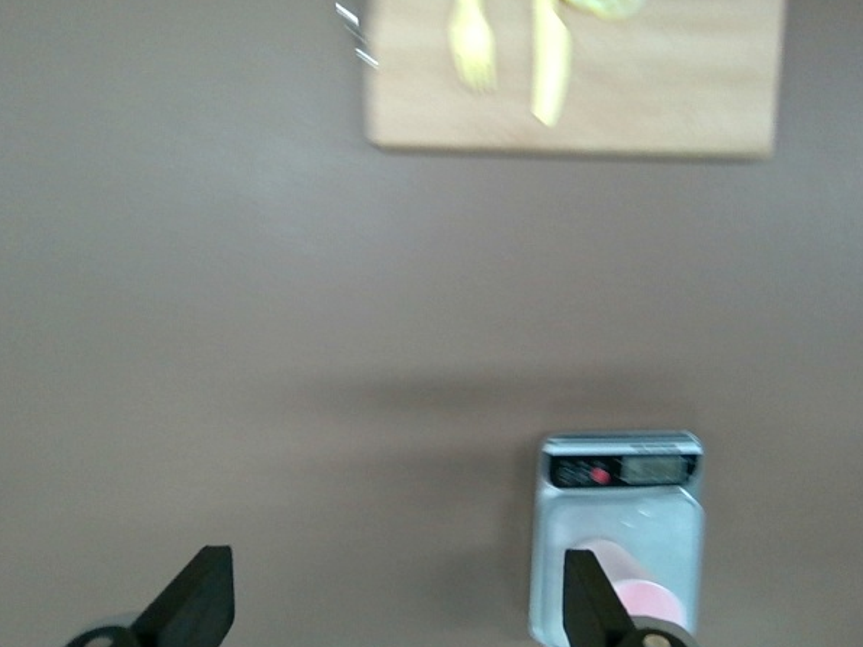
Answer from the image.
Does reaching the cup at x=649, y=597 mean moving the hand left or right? Right
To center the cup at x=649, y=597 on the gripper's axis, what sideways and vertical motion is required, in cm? 17.4 centimetres right, 15.1 centimetres down
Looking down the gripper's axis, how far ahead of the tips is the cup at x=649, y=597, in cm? Around 25.2 centimetres
